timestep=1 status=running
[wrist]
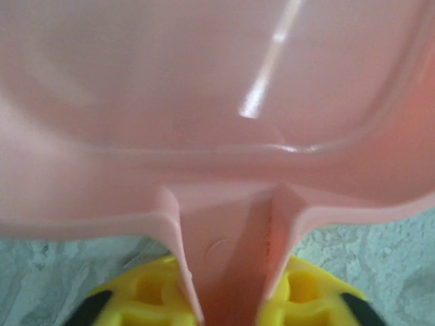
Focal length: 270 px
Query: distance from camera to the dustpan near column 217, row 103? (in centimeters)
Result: 8.5 cm
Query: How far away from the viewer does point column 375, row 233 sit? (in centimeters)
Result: 10.1 cm
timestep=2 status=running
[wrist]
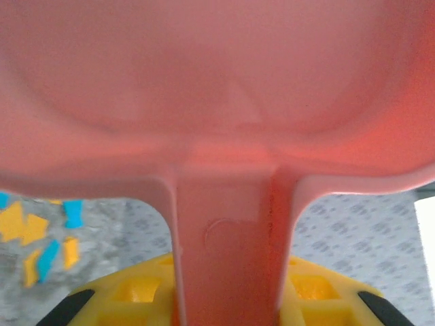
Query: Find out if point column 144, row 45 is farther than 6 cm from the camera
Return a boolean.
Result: true
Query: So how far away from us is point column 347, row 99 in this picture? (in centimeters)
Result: 8.6 cm
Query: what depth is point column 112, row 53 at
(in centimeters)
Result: 8.0 cm
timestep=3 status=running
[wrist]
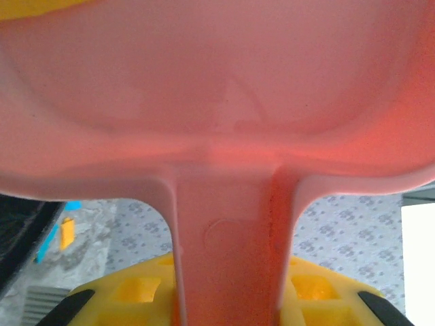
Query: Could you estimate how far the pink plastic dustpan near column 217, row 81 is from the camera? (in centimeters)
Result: 8.2 cm
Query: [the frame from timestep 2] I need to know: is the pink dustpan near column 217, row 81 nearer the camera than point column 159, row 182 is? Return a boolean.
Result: false
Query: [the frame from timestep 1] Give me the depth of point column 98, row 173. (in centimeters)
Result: 7.8 cm
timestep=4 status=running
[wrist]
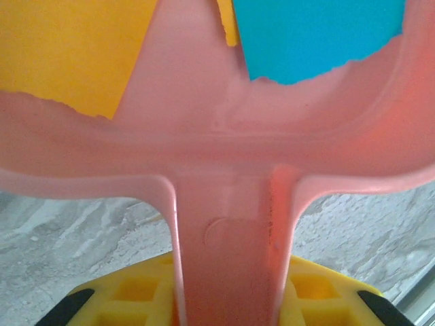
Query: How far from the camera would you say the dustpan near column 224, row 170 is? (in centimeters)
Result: 6.0 cm
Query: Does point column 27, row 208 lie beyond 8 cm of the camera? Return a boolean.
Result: true
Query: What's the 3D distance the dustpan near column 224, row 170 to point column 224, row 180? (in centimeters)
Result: 0.2 cm
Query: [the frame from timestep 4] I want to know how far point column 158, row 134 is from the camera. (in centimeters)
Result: 8.1 cm
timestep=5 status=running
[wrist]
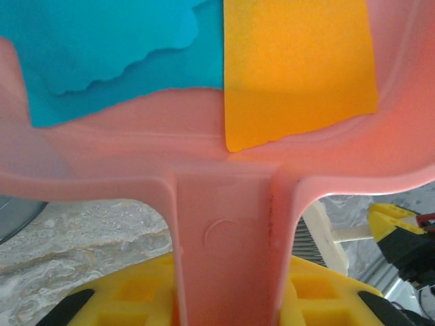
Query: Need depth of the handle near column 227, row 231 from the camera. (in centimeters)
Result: 6.1 cm
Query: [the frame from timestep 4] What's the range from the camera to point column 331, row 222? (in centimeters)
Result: 15.2 cm
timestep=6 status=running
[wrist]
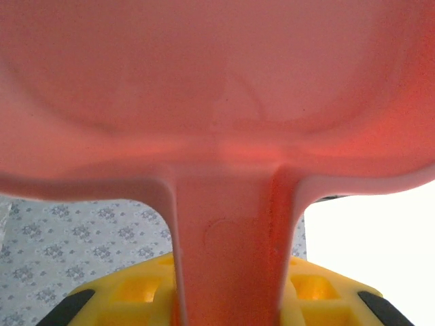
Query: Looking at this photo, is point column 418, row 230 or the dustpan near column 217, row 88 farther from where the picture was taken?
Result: point column 418, row 230
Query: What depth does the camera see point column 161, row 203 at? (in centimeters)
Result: 5.6 cm
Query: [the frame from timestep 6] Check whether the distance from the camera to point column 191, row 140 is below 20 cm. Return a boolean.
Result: true
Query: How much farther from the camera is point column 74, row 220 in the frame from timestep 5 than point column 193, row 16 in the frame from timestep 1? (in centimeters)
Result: 26.6 cm
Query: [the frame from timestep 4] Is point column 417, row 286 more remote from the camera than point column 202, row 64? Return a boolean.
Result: true
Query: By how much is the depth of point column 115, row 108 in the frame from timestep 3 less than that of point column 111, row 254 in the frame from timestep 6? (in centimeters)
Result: 70.6 cm
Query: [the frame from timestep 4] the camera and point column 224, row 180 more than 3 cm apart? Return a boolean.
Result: true
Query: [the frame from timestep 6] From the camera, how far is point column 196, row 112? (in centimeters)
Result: 8.2 cm
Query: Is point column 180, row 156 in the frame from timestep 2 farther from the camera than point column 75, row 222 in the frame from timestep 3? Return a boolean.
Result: false
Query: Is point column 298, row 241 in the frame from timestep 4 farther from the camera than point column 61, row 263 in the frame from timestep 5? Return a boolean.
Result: false
